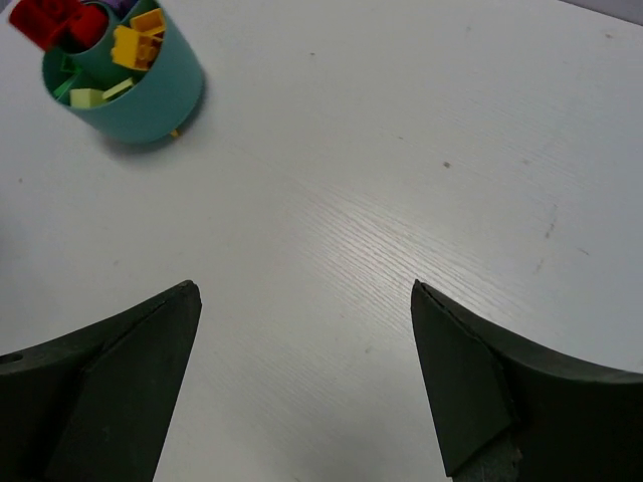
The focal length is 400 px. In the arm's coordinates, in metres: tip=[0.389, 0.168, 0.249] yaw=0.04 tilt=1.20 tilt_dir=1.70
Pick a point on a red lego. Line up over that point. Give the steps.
Red lego: at (41, 19)
Where the gripper would land: (367, 337)
Error right in the image ~ -0.283 m
Error up in the image ~ 0.283 m
Image right, in the arm's axes = (cos(yaw), sin(yaw)) = (cos(0.04), sin(0.04)) = (0.999, 0.040)
Image up, in the arm's axes = (-sin(yaw), cos(yaw)) = (-0.040, 0.999)
Move = error right * image right + error up * image up = -0.283 * (0.999, 0.040) + 0.283 * (-0.040, 0.999) = (-0.294, 0.271) m
Target = tip + move = (0.389, 0.168) + (-0.294, 0.271) = (0.095, 0.439) m
Length of the move = sqrt((-0.294)**2 + 0.271**2) = 0.400 m
Already lined up (within 0.02 m)? 0.400 >= 0.02, so no
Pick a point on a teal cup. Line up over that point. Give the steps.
Teal cup: at (155, 107)
Where the gripper would land: (367, 337)
Error right in the image ~ -0.209 m
Error up in the image ~ 0.232 m
Image right, in the arm's axes = (cos(yaw), sin(yaw)) = (cos(0.04), sin(0.04)) = (0.999, 0.040)
Image up, in the arm's axes = (-sin(yaw), cos(yaw)) = (-0.040, 0.999)
Move = error right * image right + error up * image up = -0.209 * (0.999, 0.040) + 0.232 * (-0.040, 0.999) = (-0.218, 0.223) m
Target = tip + move = (0.389, 0.168) + (-0.218, 0.223) = (0.171, 0.391) m
Length of the move = sqrt((-0.218)**2 + 0.223**2) = 0.312 m
Already lined up (within 0.02 m)? 0.312 >= 0.02, so no
